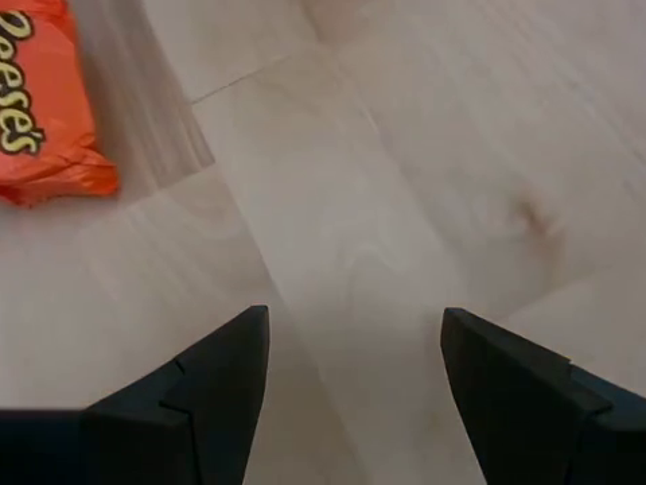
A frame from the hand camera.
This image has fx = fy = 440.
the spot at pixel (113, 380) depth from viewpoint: 12 centimetres
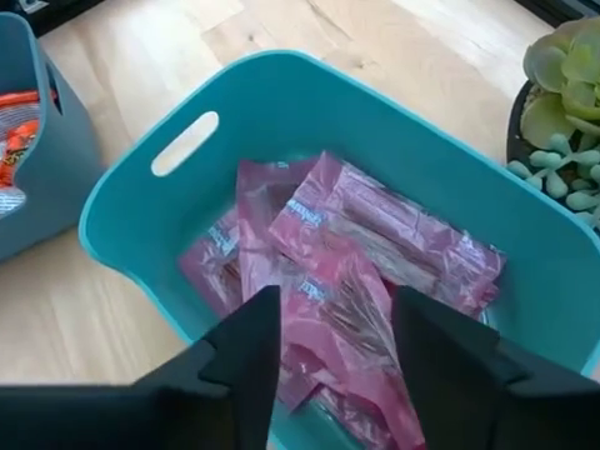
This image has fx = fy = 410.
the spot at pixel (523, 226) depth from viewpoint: 17 centimetres
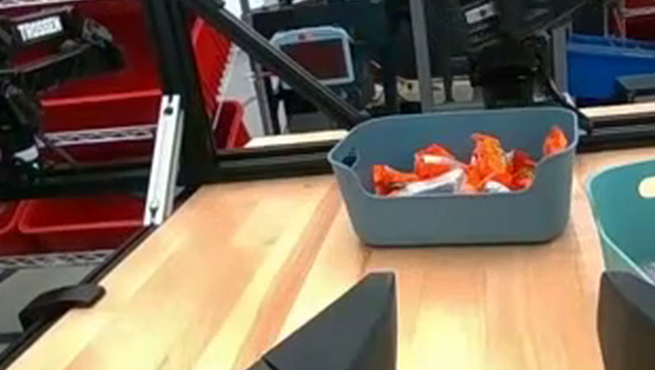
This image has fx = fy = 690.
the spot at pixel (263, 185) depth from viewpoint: 80 centimetres
